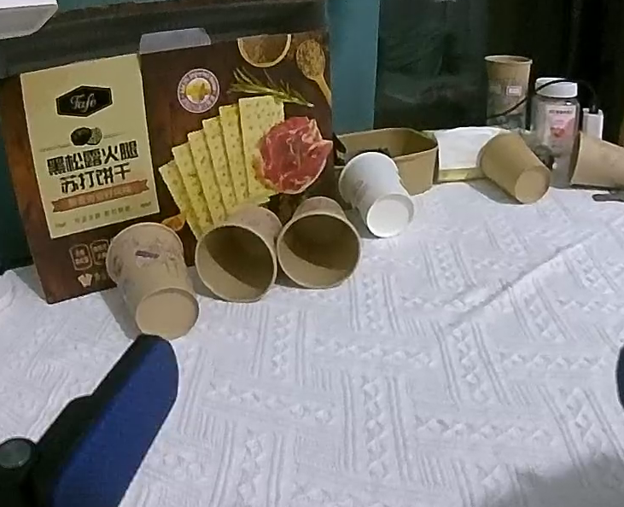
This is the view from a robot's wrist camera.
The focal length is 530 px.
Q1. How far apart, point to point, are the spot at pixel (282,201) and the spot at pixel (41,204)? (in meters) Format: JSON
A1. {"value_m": 0.251}

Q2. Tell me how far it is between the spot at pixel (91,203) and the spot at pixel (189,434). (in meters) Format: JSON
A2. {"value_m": 0.239}

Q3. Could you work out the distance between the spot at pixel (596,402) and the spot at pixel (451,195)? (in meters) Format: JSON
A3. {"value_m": 0.375}

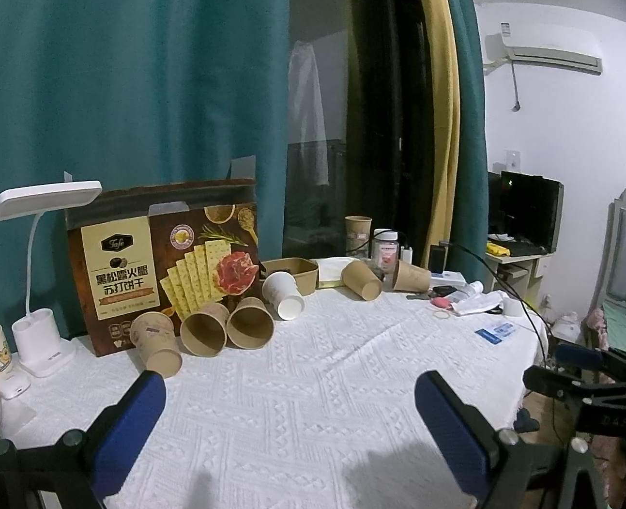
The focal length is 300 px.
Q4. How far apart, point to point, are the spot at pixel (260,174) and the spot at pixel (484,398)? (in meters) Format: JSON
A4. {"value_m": 0.585}

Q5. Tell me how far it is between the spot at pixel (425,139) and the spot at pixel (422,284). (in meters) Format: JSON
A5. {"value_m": 0.786}

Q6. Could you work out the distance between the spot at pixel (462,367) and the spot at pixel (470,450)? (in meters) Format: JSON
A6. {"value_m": 0.407}

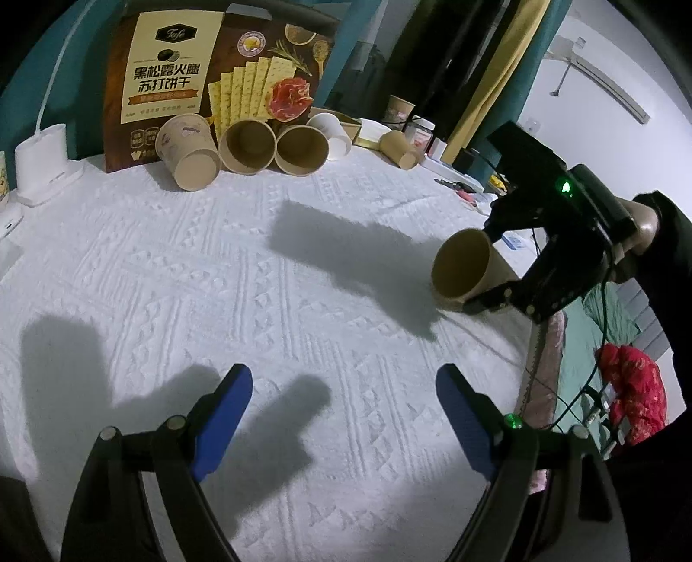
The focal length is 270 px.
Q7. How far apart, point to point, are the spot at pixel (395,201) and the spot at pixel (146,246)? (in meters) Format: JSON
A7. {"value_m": 0.340}

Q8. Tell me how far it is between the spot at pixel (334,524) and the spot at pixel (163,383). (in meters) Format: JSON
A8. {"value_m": 0.121}

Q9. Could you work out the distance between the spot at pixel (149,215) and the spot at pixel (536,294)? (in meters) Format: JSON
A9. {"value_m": 0.342}

